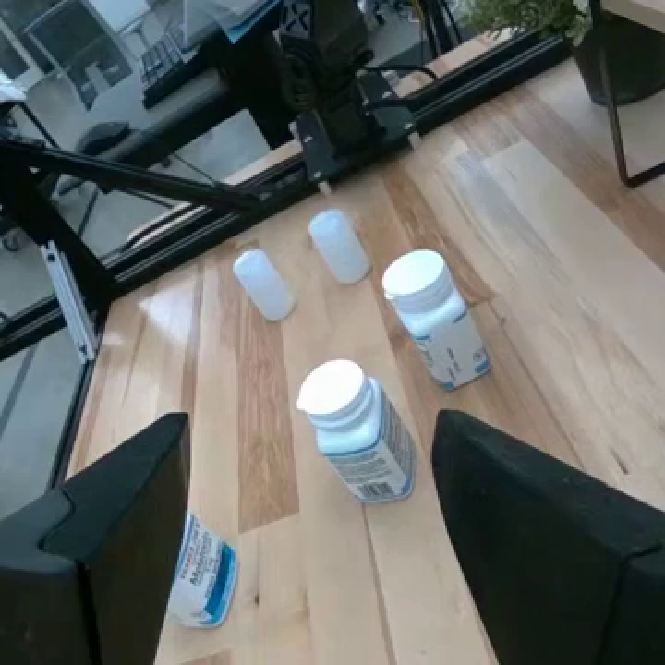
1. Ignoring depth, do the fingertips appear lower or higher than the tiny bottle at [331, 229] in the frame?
lower
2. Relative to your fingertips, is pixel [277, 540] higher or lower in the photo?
lower
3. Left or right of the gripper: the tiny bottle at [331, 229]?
right
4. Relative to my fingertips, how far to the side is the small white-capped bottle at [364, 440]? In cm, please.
right 4.9 cm
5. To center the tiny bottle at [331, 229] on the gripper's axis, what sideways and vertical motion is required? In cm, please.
right 5.2 cm, down 3.6 cm
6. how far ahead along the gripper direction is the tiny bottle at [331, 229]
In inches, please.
16.2 in
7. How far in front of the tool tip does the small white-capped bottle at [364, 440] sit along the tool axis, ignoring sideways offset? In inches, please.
7.6 in
